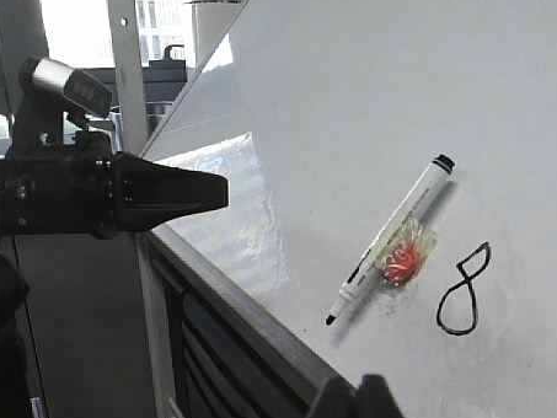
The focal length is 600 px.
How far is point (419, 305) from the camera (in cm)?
38.6
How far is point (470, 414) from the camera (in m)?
0.322
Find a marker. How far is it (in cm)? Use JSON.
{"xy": [421, 196], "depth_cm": 41.5}
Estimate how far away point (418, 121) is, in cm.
47.6
